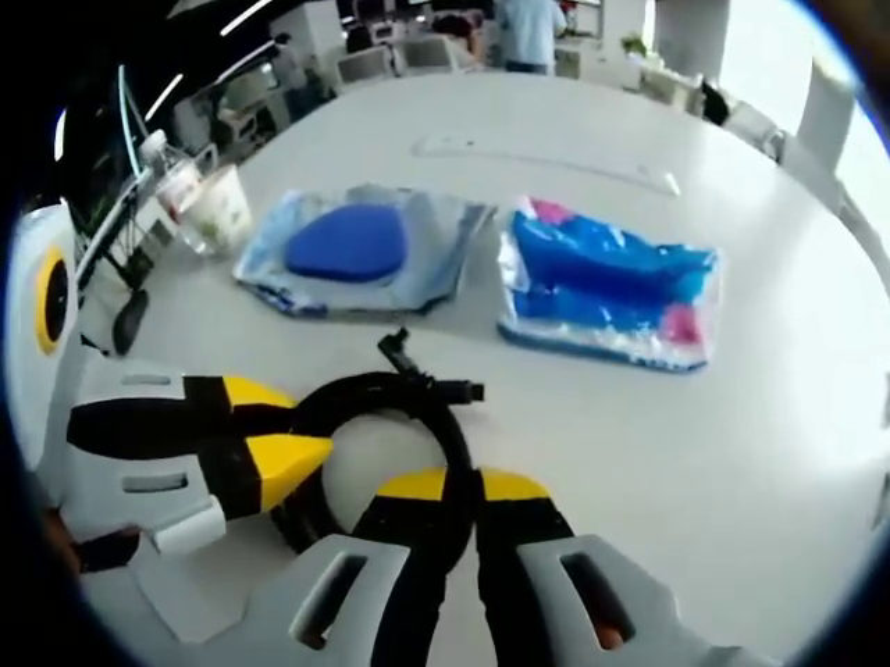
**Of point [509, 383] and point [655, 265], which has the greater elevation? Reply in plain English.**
It's point [655, 265].

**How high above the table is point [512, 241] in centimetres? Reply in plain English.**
It's 3.4 cm up.

